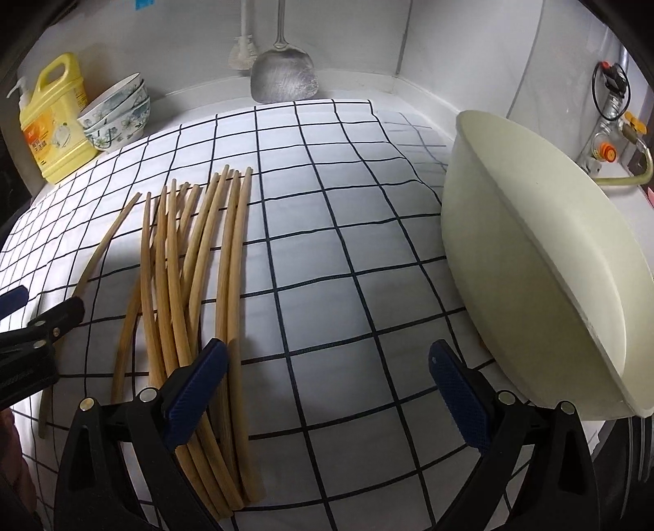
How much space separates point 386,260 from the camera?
15.8cm

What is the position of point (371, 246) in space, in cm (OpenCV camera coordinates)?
(2.9, -2.1, 16.3)

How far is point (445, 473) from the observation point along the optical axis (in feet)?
0.291

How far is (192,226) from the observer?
16.3cm

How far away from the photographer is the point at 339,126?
0.803 feet

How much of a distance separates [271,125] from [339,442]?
0.291 meters

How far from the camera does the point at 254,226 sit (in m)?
0.167

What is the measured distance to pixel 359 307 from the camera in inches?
5.48

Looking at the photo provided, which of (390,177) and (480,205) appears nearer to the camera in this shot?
(480,205)

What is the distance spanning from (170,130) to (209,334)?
26.7 cm

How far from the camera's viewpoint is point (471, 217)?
0.111 m

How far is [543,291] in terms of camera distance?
70 mm

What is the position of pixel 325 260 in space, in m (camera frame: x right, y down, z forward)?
(-0.002, -0.011, 0.155)

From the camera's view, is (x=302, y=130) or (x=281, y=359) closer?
(x=281, y=359)

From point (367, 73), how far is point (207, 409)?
51.6 cm

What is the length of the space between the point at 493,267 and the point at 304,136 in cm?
22.1

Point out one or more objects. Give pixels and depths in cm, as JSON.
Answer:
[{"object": "checked cloth", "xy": [327, 244], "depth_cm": 16.1}]

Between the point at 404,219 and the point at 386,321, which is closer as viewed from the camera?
the point at 386,321
